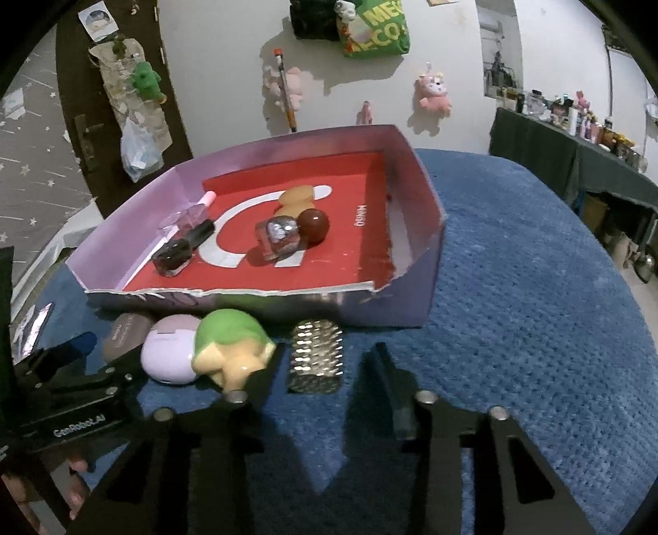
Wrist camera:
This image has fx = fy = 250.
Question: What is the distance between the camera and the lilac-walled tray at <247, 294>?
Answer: 0.12 m.

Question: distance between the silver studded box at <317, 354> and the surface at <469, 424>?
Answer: 0.07 m.

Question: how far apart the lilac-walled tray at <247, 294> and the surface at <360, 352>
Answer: 0.07 m.

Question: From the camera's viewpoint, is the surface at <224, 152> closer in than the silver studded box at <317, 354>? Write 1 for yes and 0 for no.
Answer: 0

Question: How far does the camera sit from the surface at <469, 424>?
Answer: 0.06 m.

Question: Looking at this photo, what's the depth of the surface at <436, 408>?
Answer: 0.07 m.

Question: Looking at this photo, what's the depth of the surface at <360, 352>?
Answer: 0.13 m.

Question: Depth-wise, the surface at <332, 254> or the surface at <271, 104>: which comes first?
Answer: The surface at <332, 254>.

